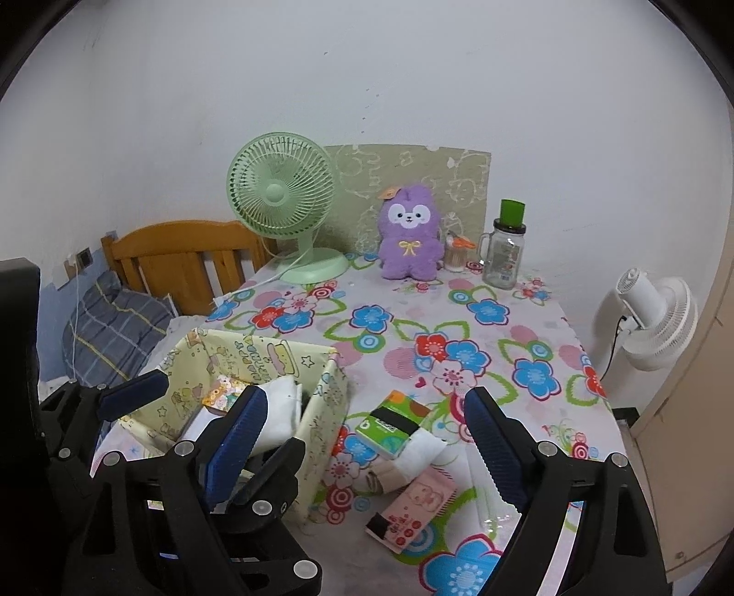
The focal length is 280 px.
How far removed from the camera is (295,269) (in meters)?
0.617

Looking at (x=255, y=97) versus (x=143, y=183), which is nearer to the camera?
(x=255, y=97)

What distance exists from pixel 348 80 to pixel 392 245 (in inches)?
16.50

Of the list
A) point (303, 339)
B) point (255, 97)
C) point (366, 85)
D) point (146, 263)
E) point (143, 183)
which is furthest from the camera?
point (146, 263)

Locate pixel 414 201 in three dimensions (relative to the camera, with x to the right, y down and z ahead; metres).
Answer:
(0.111, -0.252, 0.589)

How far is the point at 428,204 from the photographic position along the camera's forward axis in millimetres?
585

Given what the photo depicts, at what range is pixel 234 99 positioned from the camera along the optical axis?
53.7 centimetres

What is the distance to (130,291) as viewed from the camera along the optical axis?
0.879 m

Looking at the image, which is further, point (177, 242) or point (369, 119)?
point (177, 242)

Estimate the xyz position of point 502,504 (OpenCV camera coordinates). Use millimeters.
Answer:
(137, 189, 210)

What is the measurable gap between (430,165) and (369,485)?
63.5cm

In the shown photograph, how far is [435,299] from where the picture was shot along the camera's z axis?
531mm

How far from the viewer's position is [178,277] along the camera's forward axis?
0.869 metres

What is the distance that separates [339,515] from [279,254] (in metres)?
0.683

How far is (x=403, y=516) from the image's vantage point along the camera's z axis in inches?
8.18

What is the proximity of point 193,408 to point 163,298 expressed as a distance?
84.5cm

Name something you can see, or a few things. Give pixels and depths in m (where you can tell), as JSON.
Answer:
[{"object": "green lid", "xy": [513, 213], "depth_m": 0.480}, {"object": "white fan", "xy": [652, 317]}, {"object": "purple plush", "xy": [408, 241], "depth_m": 0.568}, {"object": "white rolled cloth", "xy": [420, 454], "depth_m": 0.258}, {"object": "small cup", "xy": [457, 257], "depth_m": 0.611}, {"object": "green desk fan", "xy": [285, 197], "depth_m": 0.461}]

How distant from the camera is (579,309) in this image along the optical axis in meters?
0.680
